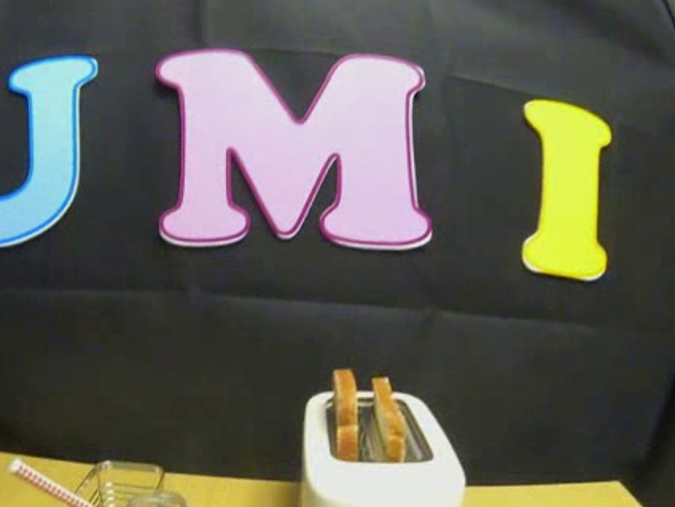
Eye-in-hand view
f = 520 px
Operator: How far from the camera would you say pixel (x=142, y=338) is (mm)? A rough figure will do.
Robot: From the lens, pixel (x=142, y=338) is about 639 millimeters away.
Operator: Which sits closer to the camera, pixel (x=425, y=498) or pixel (x=561, y=388), in this frame?
Robot: Of pixel (x=561, y=388) and pixel (x=425, y=498), the one nearer the lens is pixel (x=425, y=498).
Operator: Measured from the camera, is pixel (x=132, y=35) farther than pixel (x=319, y=482)? Yes or no?
Robot: Yes
